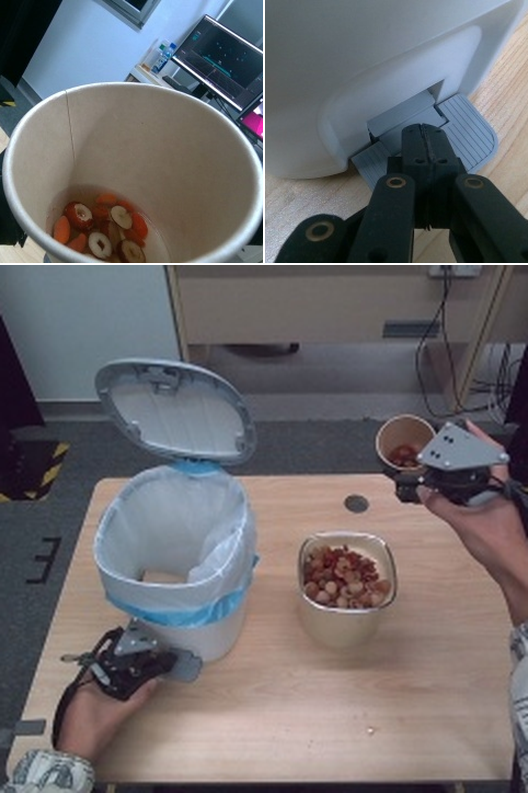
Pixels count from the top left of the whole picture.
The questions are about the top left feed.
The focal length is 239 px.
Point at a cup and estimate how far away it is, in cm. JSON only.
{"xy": [172, 142], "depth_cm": 10.2}
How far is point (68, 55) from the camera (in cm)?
167.6
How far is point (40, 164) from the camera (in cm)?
9.0
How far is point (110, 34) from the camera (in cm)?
149.1
